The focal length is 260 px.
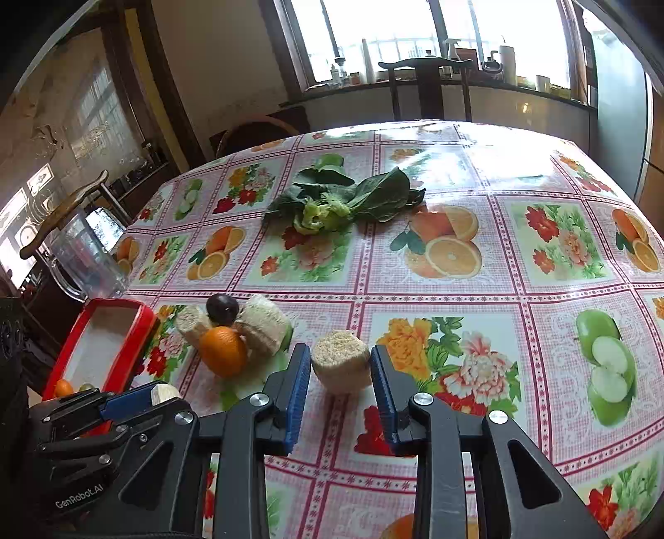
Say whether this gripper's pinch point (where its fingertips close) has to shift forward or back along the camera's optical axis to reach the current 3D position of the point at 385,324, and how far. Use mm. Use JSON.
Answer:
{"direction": "forward", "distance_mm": 37}

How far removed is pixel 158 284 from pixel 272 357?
0.739 ft

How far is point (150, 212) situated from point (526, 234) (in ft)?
1.841

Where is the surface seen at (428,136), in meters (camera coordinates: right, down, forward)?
(0.126, -0.209, 0.299)

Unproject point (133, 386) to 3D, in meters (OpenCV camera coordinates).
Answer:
(-0.195, 0.096, 0.171)

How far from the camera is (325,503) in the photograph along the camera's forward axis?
0.317 ft

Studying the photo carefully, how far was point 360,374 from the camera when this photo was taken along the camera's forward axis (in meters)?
0.124

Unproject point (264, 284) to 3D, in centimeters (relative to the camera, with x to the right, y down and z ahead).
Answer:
(-6.6, -0.1, 22.1)

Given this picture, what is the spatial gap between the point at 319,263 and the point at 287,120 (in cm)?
152.3

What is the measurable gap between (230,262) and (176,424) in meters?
0.218

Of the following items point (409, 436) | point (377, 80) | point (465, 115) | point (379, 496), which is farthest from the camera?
point (377, 80)

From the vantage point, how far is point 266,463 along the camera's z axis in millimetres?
117

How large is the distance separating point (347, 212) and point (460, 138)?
216 millimetres

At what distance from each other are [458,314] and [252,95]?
1.746 meters

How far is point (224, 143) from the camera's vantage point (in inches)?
58.63

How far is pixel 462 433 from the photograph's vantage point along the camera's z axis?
2.55 inches

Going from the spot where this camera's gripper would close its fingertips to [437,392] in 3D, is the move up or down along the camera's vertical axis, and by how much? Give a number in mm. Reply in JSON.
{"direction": "down", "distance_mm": 24}

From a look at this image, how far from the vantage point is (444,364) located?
0.452 ft

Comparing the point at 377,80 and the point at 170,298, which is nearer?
the point at 170,298

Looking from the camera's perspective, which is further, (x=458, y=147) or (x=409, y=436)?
(x=458, y=147)

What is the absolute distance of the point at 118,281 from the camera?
0.956ft

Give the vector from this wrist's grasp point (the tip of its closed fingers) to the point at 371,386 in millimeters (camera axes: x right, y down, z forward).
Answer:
(18, 22, 11)

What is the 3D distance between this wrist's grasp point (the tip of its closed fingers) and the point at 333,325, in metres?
0.048

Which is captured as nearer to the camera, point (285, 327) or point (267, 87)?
point (285, 327)

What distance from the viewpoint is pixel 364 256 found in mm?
214

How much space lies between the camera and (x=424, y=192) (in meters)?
0.225

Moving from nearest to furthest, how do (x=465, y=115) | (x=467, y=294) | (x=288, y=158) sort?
(x=467, y=294) → (x=288, y=158) → (x=465, y=115)
